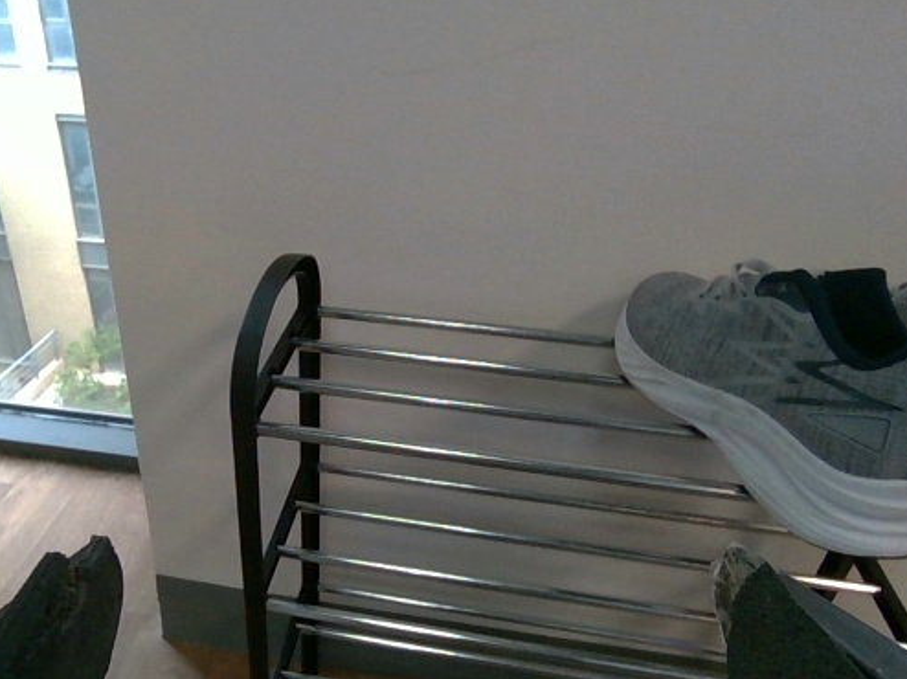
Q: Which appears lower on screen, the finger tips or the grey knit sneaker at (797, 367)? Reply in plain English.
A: In the image, the finger tips appear lower than the grey knit sneaker at (797, 367).
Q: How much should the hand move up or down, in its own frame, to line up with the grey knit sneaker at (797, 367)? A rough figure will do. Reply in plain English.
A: The TCP, moving up or down in the gripper's frame to center on the grey knit sneaker at (797, 367), needs to go 10 centimetres down.
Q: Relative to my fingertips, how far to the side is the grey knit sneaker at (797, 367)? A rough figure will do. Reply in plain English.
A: The off-center distance of the grey knit sneaker at (797, 367) from the gripper centerline is 22 centimetres to the right.
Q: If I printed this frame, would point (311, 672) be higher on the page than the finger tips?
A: No.
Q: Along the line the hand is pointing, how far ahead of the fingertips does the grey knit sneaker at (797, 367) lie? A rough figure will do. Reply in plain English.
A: The approach depth from the fingertips to the grey knit sneaker at (797, 367) is about 25 centimetres.
